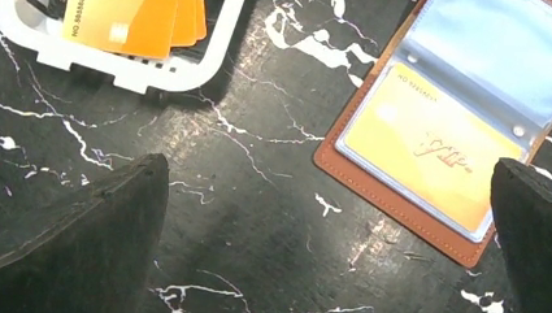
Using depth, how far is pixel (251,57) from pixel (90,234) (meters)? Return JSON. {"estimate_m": 0.207}
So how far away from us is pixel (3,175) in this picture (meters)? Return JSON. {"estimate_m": 0.294}
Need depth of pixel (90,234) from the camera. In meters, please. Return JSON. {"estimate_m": 0.109}
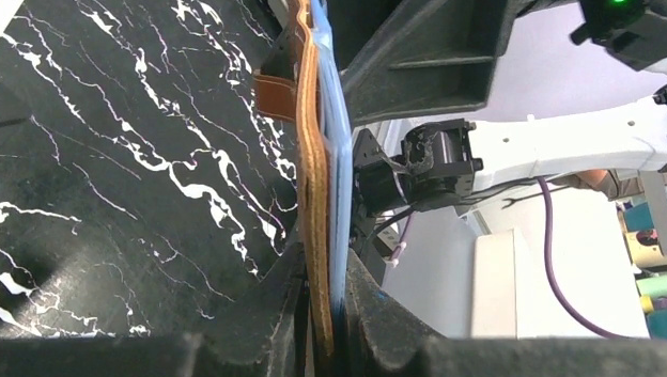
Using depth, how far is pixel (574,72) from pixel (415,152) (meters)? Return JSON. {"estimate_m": 0.365}
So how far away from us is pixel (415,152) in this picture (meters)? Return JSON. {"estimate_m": 0.506}
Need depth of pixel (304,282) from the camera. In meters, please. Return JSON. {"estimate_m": 0.109}
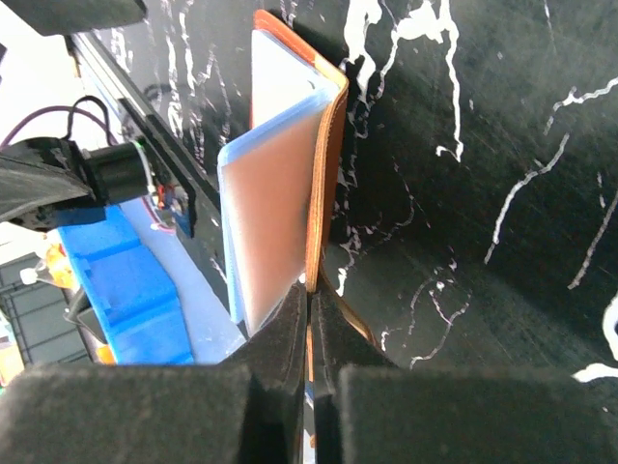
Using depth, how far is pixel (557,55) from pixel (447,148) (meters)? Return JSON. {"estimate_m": 0.046}
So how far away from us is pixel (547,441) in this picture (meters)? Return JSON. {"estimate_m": 0.030}
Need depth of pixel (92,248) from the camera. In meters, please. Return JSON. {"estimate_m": 0.684}
